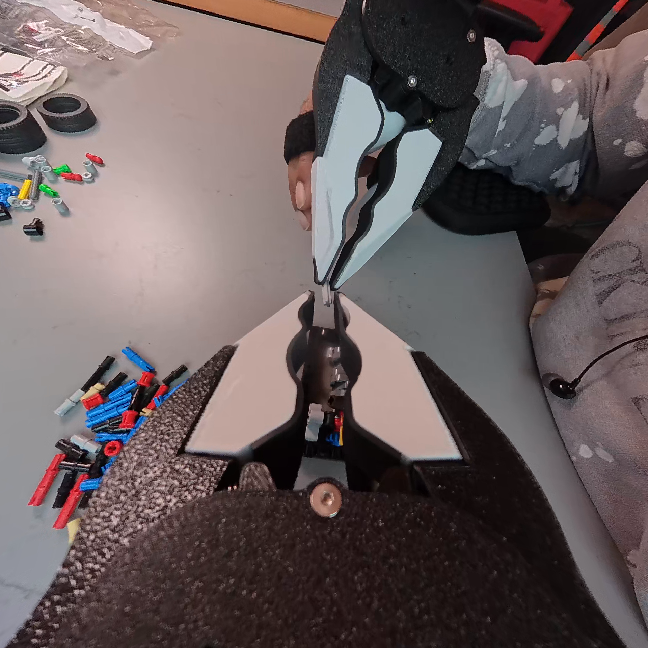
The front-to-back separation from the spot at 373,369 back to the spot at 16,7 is 23.3 centimetres.
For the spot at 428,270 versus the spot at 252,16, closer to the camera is the spot at 428,270.
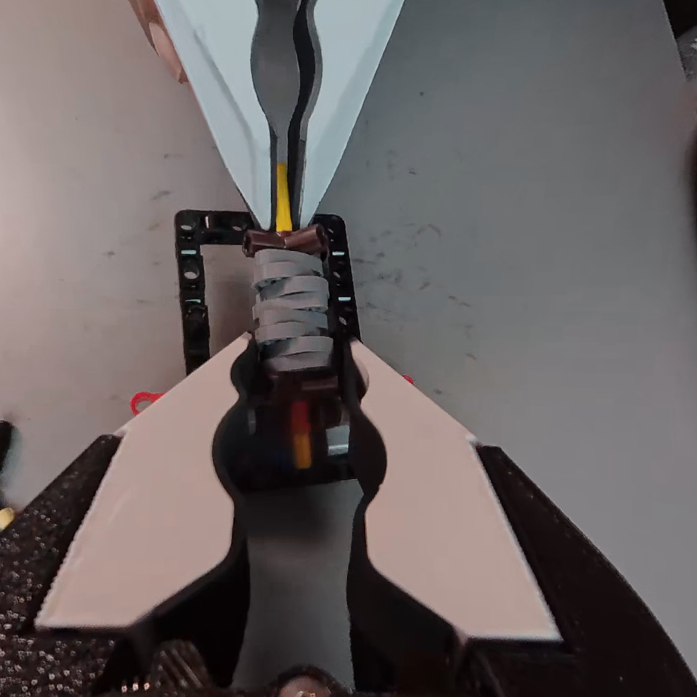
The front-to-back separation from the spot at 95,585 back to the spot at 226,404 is 4.1 centimetres.
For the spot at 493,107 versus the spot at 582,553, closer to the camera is the spot at 582,553.
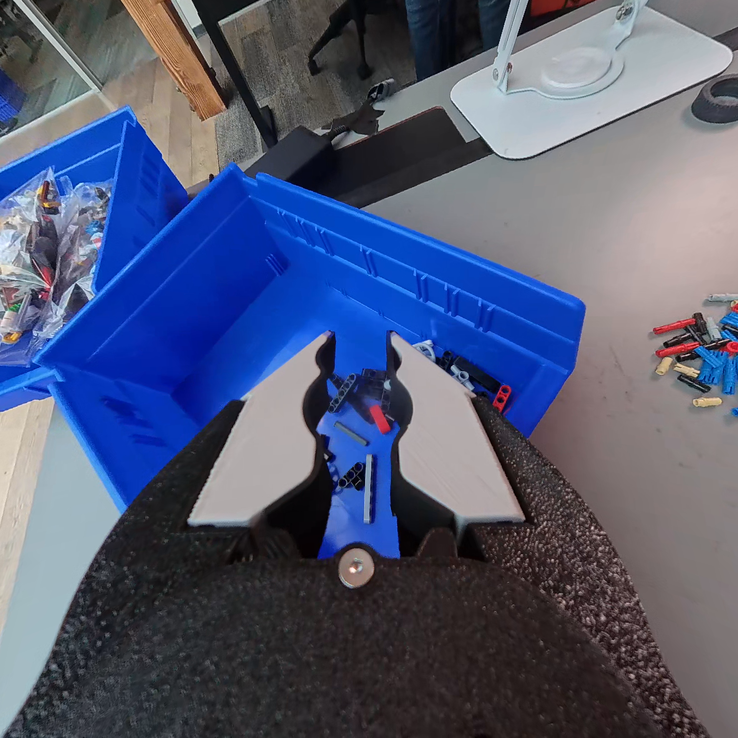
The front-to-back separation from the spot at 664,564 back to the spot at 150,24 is 139.6 centimetres.
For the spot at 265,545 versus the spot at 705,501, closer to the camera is the spot at 265,545.
